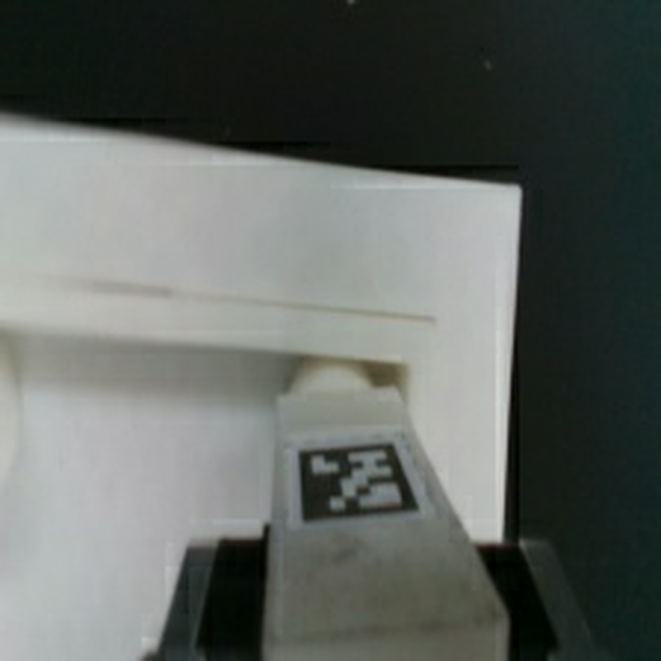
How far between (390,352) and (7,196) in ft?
0.323

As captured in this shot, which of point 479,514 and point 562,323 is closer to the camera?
point 479,514

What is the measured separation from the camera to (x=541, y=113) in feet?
0.481

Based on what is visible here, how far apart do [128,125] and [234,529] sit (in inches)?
3.08

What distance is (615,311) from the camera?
6.01 inches

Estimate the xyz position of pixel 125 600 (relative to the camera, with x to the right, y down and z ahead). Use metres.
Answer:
(-0.068, 0.050, 0.152)

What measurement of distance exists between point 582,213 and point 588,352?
0.084 ft

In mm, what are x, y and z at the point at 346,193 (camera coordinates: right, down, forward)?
(3, -19, 118)

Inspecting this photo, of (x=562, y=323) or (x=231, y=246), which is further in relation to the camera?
(x=562, y=323)

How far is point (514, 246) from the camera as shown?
0.398ft

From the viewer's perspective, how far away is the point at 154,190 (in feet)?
0.382

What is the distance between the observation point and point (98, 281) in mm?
118

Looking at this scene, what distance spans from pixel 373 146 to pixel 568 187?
63 mm

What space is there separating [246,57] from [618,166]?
119 millimetres

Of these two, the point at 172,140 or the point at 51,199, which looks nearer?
the point at 51,199

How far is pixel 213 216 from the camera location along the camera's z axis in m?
0.117

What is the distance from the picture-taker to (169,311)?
0.389 feet

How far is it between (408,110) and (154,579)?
0.384 feet

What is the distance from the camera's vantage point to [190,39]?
0.141 meters

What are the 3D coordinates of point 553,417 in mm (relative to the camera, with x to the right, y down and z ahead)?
(72, 17, 155)

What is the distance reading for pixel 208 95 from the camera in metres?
0.143
